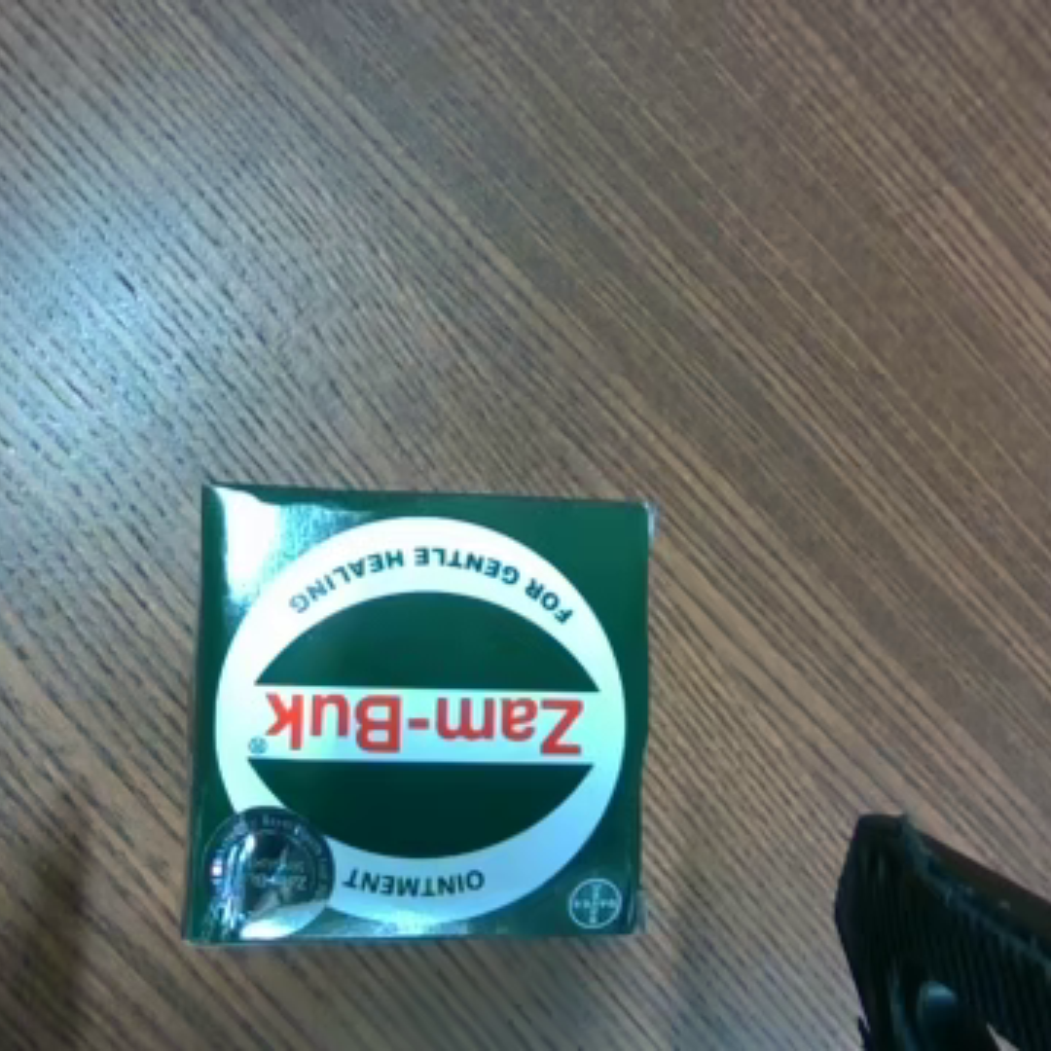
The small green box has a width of 0.063 m.
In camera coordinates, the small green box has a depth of 0.131 m.
